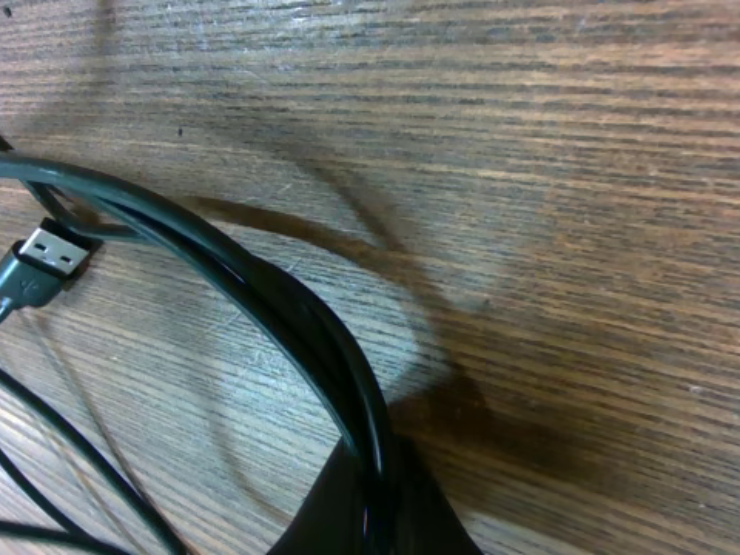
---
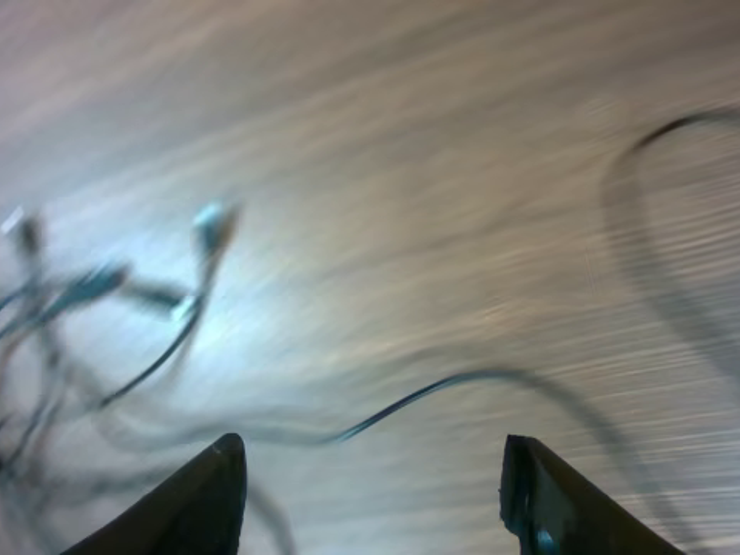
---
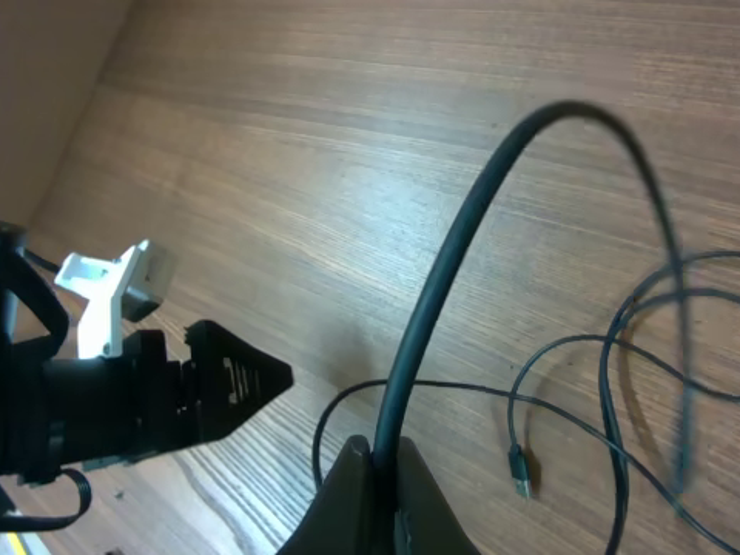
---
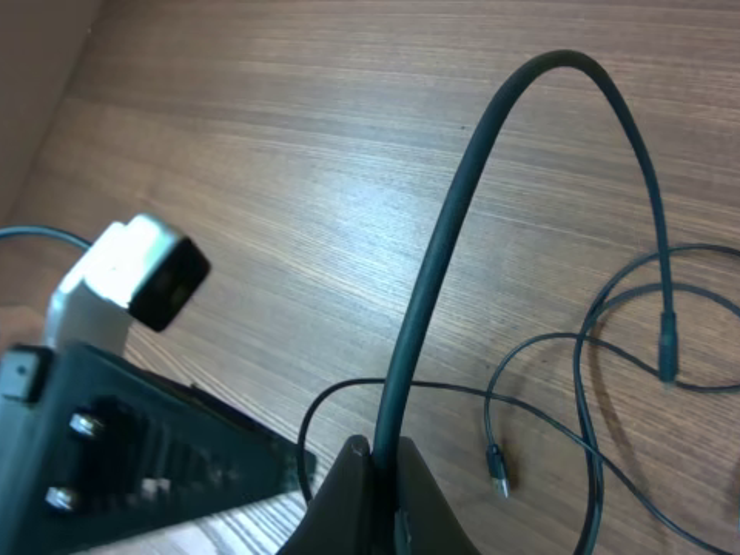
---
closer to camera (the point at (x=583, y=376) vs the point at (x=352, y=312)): The point at (x=583, y=376).
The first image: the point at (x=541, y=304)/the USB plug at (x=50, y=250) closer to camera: The point at (x=541, y=304).
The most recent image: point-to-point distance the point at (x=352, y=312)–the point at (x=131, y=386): 10.6 inches.
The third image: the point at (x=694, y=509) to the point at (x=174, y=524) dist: 17.0 inches.
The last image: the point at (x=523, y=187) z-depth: 14.9 inches.
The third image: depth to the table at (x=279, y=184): 19.9 inches.
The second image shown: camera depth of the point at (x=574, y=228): 9.5 inches.
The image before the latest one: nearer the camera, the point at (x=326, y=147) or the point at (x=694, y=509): The point at (x=694, y=509).
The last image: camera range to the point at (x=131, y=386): 6.4 inches.
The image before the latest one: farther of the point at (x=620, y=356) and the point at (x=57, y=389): The point at (x=620, y=356).
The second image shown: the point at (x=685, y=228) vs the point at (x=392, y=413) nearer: The point at (x=685, y=228).
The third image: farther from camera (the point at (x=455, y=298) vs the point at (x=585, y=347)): The point at (x=455, y=298).
